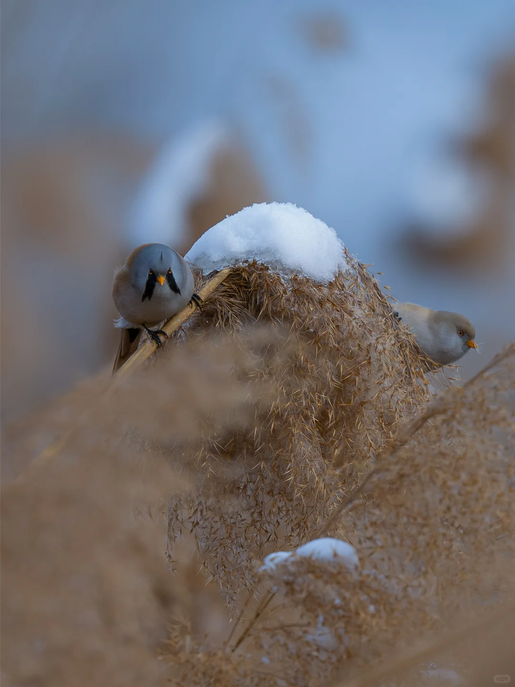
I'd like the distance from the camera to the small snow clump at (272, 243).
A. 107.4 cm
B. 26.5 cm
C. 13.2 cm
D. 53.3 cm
D
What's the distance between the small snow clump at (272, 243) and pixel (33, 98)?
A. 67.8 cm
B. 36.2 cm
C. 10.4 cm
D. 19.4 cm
D
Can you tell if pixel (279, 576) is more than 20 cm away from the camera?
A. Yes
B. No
A
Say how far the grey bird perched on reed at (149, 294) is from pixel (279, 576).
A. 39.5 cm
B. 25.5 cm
B
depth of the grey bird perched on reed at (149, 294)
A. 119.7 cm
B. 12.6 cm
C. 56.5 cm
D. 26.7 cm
C
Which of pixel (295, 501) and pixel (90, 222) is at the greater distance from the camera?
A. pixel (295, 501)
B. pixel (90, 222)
B
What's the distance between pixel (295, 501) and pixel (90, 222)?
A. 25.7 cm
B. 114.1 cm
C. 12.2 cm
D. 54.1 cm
A
